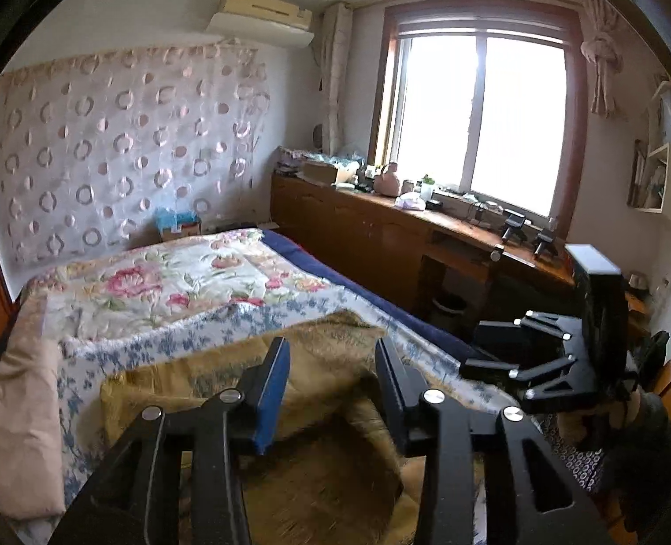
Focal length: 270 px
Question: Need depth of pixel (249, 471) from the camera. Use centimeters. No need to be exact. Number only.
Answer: 20

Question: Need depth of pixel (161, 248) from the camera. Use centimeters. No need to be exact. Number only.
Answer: 121

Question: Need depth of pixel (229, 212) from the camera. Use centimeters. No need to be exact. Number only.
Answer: 210

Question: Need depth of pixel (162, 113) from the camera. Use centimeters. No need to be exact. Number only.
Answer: 138

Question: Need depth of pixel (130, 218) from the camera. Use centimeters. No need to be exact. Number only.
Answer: 154

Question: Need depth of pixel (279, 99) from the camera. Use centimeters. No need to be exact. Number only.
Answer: 193

